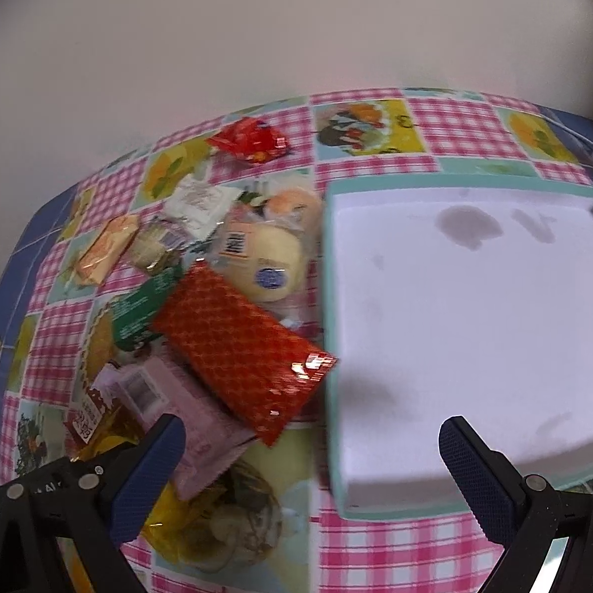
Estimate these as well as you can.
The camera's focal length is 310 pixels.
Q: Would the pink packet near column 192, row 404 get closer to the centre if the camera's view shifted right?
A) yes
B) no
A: B)
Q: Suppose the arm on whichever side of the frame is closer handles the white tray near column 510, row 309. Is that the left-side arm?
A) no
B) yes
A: A)
